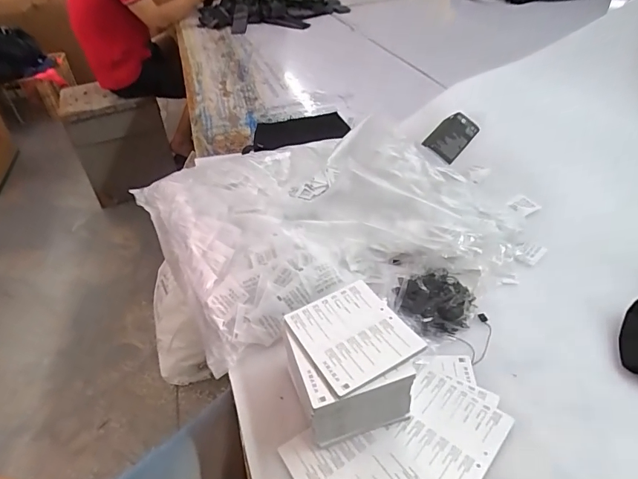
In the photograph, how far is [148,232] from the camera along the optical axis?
6.281ft

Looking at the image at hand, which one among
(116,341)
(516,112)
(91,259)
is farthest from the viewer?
(91,259)

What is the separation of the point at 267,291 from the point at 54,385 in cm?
123.3

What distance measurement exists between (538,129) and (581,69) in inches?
5.21

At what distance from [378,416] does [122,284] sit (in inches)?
60.44

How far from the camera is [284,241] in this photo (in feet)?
1.611

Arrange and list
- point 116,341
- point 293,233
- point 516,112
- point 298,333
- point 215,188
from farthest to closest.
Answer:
point 116,341
point 516,112
point 215,188
point 293,233
point 298,333

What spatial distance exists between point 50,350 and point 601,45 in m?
1.749

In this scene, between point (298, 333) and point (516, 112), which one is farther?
point (516, 112)

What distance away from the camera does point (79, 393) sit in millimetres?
1306

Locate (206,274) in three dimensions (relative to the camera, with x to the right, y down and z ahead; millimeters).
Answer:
(-134, 42, 501)

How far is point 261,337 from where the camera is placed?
460mm

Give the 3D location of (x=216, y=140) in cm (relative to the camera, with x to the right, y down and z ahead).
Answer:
(-21.6, -20.7, 89.0)

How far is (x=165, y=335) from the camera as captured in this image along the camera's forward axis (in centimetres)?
123.7

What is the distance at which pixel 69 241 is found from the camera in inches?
78.45

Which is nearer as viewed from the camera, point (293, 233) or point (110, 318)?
point (293, 233)

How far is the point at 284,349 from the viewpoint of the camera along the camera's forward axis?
45.2 cm

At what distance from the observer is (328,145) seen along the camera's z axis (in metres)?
0.734

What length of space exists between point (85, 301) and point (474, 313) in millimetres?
1556

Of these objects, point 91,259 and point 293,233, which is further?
point 91,259

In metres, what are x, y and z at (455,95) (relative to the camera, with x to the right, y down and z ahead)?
(0.285, -0.300, 0.897)

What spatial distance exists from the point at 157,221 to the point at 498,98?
0.716m

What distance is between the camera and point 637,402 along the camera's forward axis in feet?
1.329
